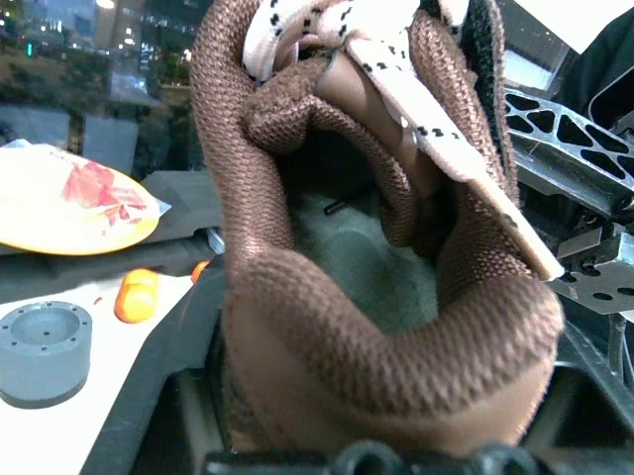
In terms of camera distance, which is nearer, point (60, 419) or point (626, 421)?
point (626, 421)

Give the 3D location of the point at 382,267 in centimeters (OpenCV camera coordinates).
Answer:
(1.4, 0.6, 8.4)

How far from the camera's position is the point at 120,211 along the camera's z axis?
16.80 inches

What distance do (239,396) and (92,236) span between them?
0.393m

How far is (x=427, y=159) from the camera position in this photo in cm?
6.0

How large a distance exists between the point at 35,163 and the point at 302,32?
45.3 centimetres

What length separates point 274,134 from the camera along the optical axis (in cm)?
6.0

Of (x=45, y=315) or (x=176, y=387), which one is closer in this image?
(x=176, y=387)

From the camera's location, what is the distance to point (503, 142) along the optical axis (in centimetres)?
6.1

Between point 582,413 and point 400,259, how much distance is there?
0.132 feet

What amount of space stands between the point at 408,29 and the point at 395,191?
0.082 ft

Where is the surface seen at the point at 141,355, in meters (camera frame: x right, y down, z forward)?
(-0.029, 0.019, 0.064)

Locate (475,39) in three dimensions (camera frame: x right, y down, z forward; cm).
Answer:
(2.6, -3.2, 6.2)

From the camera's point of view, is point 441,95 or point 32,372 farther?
point 32,372

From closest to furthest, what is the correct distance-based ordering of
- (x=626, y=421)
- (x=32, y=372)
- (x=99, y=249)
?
1. (x=626, y=421)
2. (x=32, y=372)
3. (x=99, y=249)

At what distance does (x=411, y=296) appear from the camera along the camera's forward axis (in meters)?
0.080

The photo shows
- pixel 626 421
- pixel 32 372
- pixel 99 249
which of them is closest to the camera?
pixel 626 421

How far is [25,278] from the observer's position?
39.2 centimetres

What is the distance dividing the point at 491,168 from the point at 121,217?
43.6cm

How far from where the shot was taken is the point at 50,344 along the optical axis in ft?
0.987

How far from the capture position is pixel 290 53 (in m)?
0.062

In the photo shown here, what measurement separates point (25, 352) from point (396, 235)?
0.323 m

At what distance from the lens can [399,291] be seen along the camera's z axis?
81 mm
